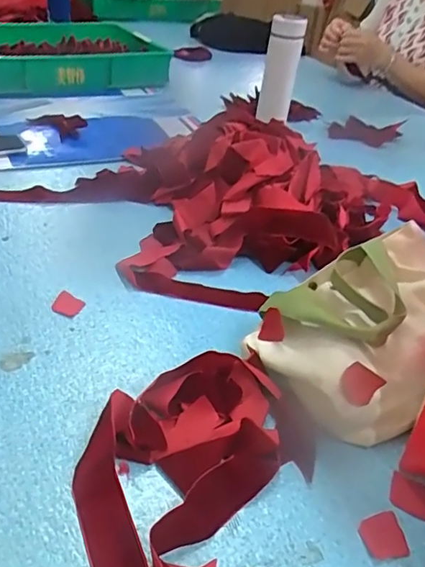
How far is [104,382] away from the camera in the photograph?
49.4 centimetres

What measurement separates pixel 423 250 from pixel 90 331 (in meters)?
0.362

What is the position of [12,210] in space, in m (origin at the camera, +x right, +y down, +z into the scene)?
(-0.302, -0.109, 0.774)

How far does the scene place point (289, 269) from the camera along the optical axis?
2.337ft

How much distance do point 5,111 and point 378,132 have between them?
2.706ft

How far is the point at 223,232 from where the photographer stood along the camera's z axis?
0.721 metres

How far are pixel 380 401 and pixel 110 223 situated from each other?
1.525 ft

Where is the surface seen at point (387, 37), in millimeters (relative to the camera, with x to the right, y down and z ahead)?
(497, -700, 1641)

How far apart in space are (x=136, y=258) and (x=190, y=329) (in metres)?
0.153

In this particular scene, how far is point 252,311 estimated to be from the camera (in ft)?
2.051

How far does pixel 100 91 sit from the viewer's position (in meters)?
1.250

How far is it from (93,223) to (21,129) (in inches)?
14.96

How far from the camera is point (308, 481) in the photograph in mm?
425

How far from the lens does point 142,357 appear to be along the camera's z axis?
1.740ft

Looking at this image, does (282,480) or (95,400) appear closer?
(282,480)

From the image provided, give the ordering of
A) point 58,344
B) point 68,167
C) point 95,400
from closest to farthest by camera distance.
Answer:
point 95,400 < point 58,344 < point 68,167

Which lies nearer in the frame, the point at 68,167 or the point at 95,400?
the point at 95,400

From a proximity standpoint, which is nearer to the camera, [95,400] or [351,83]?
[95,400]

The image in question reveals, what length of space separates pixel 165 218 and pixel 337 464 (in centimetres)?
46.5

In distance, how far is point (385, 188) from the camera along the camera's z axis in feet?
2.958

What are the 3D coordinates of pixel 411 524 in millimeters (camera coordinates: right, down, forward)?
(158, 192, 404)

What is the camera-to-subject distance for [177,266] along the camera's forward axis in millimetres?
679

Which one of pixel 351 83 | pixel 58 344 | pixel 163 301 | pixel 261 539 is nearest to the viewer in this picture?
pixel 261 539
